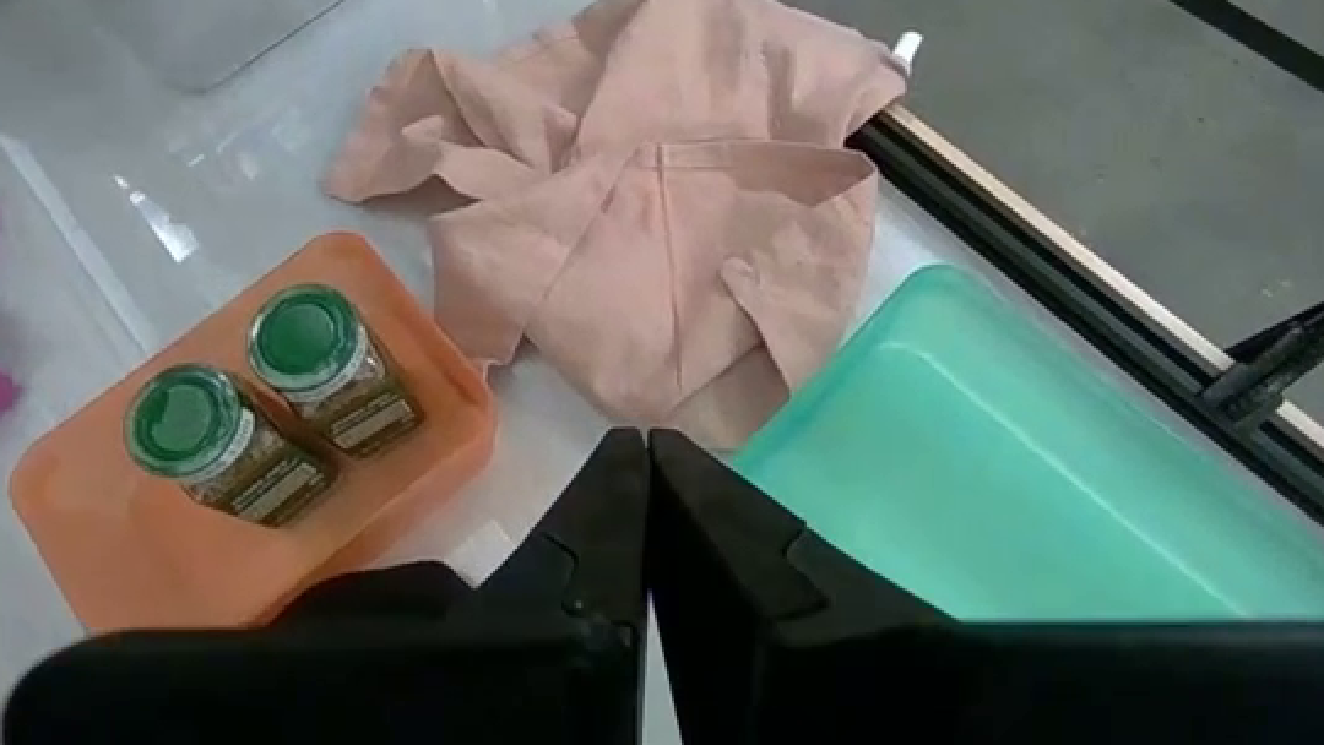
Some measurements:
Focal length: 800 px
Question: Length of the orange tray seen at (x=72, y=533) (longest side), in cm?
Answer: ~19 cm

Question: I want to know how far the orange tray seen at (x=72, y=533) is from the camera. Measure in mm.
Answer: ~347 mm

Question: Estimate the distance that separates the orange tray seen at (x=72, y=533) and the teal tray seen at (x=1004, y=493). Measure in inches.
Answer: ~17 in

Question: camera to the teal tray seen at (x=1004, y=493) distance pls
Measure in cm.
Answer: ~37 cm

